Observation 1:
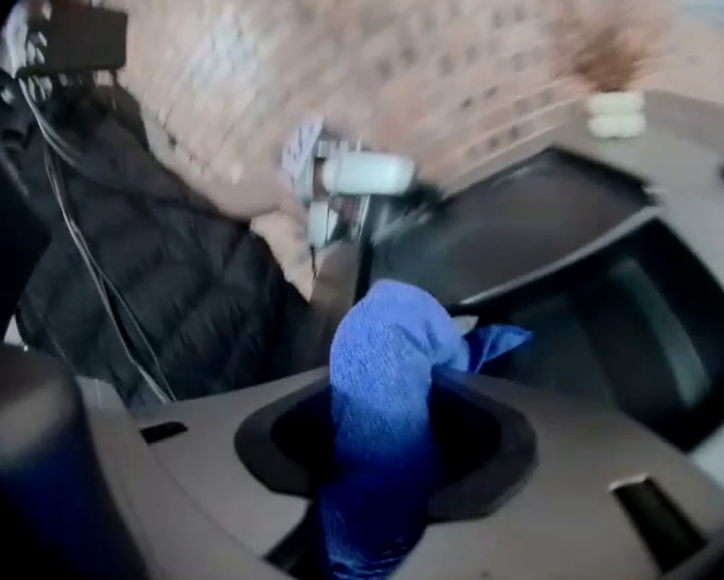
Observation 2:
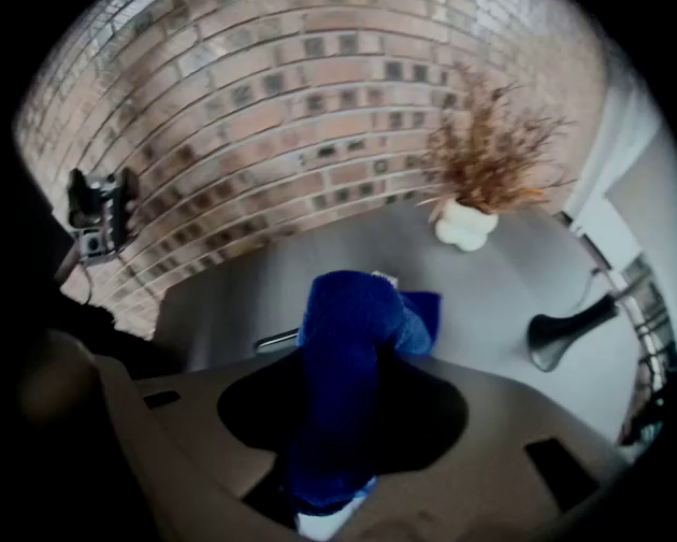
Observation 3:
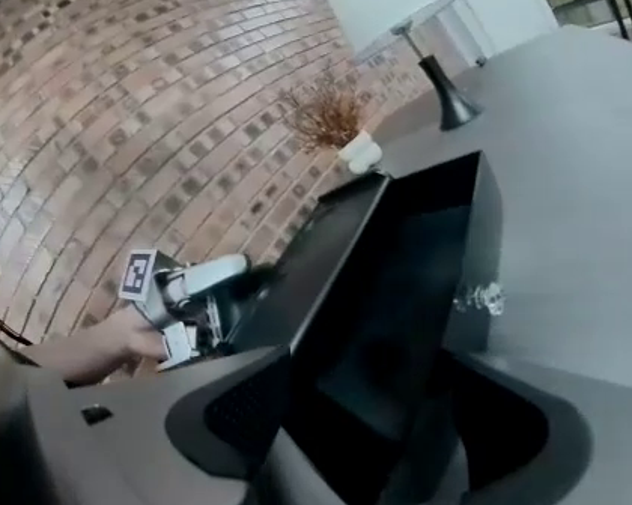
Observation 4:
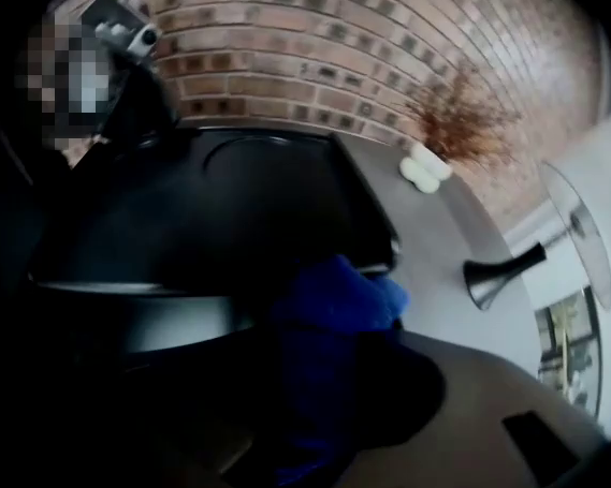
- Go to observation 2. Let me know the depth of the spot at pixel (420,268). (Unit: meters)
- 0.260 meters
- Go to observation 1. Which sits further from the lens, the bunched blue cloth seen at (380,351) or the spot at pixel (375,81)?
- The spot at pixel (375,81)
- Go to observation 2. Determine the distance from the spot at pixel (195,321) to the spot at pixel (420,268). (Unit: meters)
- 0.447 meters
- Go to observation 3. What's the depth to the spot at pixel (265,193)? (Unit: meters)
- 0.698 meters
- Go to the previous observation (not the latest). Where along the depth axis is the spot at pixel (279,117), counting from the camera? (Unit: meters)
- 0.733 meters
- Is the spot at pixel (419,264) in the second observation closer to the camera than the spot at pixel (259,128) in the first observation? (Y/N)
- Y
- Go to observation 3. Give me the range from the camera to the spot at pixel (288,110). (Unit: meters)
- 0.751 meters
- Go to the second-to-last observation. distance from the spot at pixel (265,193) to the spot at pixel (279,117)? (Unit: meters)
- 0.287 meters
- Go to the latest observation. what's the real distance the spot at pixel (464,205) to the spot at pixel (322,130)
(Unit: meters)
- 0.454 meters
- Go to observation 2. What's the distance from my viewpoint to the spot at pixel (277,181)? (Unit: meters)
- 0.363 meters
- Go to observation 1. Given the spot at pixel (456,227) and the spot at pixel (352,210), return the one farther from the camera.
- The spot at pixel (352,210)
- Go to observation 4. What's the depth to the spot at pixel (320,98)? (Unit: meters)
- 0.361 meters
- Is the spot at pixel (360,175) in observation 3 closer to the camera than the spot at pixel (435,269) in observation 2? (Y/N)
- N
